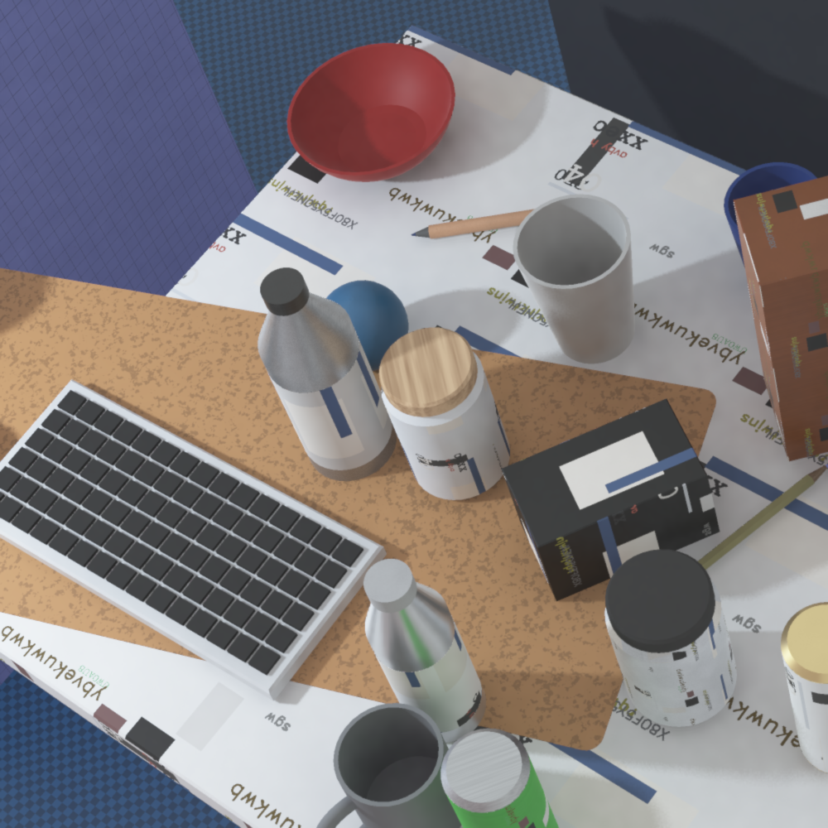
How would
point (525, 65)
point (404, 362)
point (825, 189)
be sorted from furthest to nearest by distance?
point (525, 65), point (404, 362), point (825, 189)

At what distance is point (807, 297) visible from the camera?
1.394 meters

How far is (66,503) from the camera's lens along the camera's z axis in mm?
1634

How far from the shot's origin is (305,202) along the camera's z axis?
176.8 centimetres

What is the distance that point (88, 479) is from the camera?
1643 mm

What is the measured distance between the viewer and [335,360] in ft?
4.937

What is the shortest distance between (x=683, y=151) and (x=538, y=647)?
1.402 feet

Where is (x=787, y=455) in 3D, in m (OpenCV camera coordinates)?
(0.253, 0.028, 1.536)

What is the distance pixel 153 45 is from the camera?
7.043 ft

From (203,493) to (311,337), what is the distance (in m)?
0.183

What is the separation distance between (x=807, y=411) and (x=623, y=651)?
0.226 metres

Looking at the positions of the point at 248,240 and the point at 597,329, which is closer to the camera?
the point at 597,329

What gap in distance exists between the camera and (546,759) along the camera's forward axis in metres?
1.457

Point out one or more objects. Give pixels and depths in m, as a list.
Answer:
- bottle (421,649): 1.381 m
- box (612,498): 1.468 m

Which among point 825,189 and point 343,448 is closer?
point 825,189

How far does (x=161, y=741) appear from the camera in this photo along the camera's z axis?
1.528 m

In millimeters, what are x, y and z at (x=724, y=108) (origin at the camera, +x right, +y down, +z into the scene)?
(269, -265, 1965)

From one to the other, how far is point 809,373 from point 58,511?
54.8 centimetres
